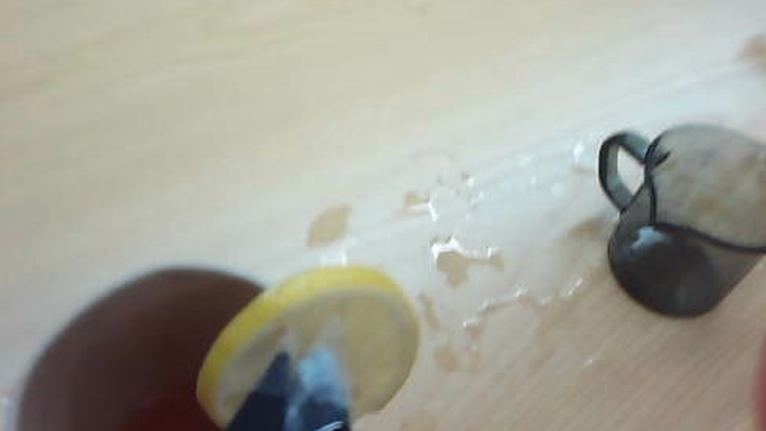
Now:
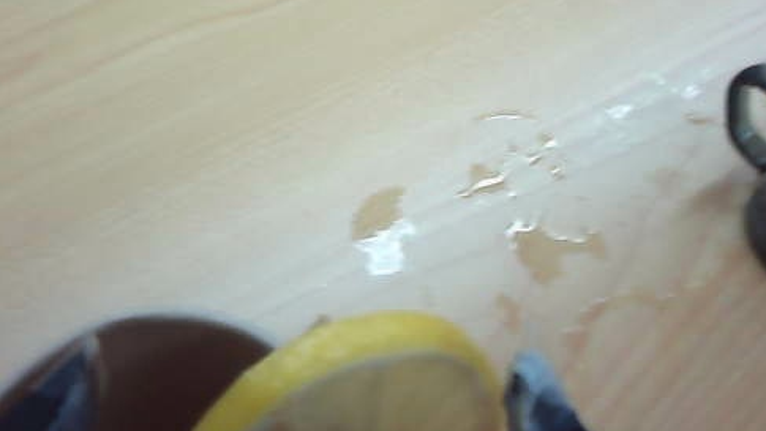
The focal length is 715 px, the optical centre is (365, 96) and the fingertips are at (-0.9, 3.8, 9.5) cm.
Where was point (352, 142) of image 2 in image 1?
[312, 168]
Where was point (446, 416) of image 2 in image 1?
[381, 337]
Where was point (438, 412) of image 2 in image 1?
[377, 334]
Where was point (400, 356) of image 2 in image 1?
[359, 291]
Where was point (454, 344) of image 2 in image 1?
[391, 291]
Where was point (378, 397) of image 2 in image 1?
[342, 318]
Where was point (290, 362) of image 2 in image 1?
[290, 288]
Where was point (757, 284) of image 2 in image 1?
[612, 296]
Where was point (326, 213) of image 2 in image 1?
[288, 222]
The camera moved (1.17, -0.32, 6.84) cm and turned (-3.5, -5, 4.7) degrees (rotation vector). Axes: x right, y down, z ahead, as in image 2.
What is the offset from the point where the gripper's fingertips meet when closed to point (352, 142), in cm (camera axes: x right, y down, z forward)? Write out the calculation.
In image 1: (312, 168)
Lens distortion: small
With the camera's turn undone = (312, 168) rotated by (3.5, 5, -4.7) degrees = (379, 126)
Shift in x = 379 − 352 = 27 px
Pixels from centre = 379 − 365 = 14 px
Depth = (focal length × move right − pixels from centre × move ahead) ÷ shift = (715 × 1.17 − 14 × 6.84) ÷ 27 = (836.55 − 95.76) ÷ 27 = 740.79 ÷ 27 = 27.4 cm
Right of the camera = (x − centre x) × depth ÷ focal length = (352 − 365) × 27.4 ÷ 715 = -0.5 cm
Down from the camera = (y − centre y) × depth ÷ focal length = (142 − 96) × 27.4 ÷ 715 = 1.8 cm
Offset = (right, down, depth) − fingertips = (-0.5, 1.8, 27.4) − (-0.9, 3.8, 9.5) = (0.4, -2.0, 17.9) cm
Would the fingertips close on that exact spot? no
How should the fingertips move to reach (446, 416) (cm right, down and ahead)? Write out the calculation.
In image 1: (381, 337)
Lens distortion: small
With the camera's turn undone = (381, 337) rotated by (3.5, 5, -4.7) degrees = (461, 286)
Shift in y = 286 − 416 = -130 px
Pixels from centre = 286 − 96 = 190 px
Depth = (focal length × move down − pixels from centre × move ahead) ÷ shift = (715 × (-0.32) − 190 × 6.84) ÷ (-130) = (-228.8 − 1299.6) ÷ (-130) = -1528.4 ÷ (-130) = 11.8 cm
Right of the camera = (x − centre x) × depth ÷ focal length = (446 − 365) × 11.8 ÷ 715 = 1.3 cm
Down from the camera = (y − centre y) × depth ÷ focal length = (416 − 96) × 11.8 ÷ 715 = 5.3 cm
Offset = (right, down, depth) − fingertips = (1.3, 5.3, 11.8) − (-0.9, 3.8, 9.5) = (2.2, 1.5, 2.3) cm
Would the fingertips close on that exact spot? no
